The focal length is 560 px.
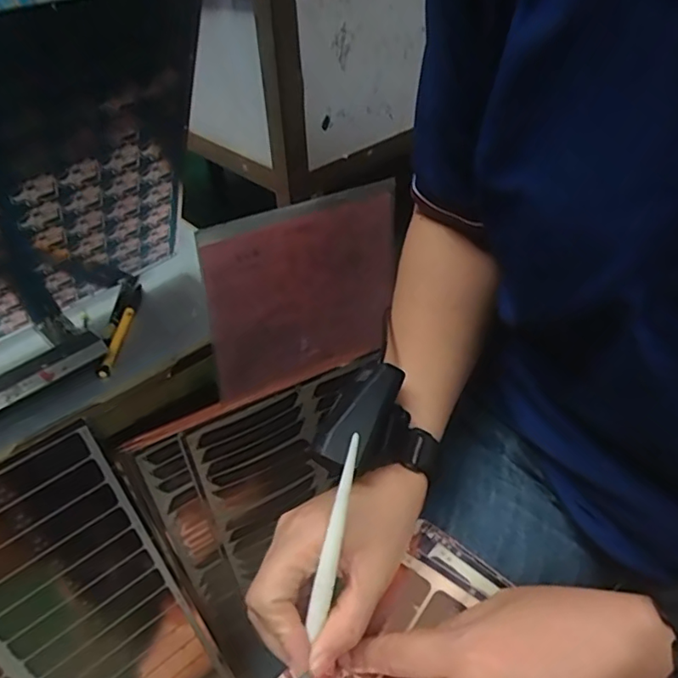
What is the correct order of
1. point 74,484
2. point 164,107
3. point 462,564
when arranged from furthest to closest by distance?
point 74,484, point 164,107, point 462,564

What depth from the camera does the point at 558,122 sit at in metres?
0.230

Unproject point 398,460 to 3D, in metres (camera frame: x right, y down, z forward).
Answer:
(0.035, 0.072, 0.330)

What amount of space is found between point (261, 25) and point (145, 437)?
1.268ft

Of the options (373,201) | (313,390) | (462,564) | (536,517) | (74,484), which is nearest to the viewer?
(462,564)

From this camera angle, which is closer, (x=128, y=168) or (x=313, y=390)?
(x=128, y=168)

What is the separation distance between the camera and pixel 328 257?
559 mm

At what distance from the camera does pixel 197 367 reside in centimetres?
53.2

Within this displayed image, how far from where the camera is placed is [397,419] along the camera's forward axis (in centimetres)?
33.6

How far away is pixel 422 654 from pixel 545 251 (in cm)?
19.8

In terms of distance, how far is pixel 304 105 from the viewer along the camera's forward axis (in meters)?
0.506

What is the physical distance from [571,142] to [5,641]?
1.917ft

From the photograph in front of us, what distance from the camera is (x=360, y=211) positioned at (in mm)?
556

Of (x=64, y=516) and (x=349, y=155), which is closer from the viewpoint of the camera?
(x=64, y=516)

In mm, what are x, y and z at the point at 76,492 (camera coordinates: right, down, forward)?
(-231, 135, 490)

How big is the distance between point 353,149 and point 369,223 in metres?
0.081

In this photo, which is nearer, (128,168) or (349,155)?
(128,168)

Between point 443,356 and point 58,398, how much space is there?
1.097ft

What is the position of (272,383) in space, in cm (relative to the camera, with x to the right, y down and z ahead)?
(-7.2, 4.8, 59.7)

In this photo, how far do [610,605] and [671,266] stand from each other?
0.501 ft

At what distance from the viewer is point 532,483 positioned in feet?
1.270

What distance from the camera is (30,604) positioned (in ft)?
1.626

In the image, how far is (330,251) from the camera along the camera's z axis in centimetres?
55.8
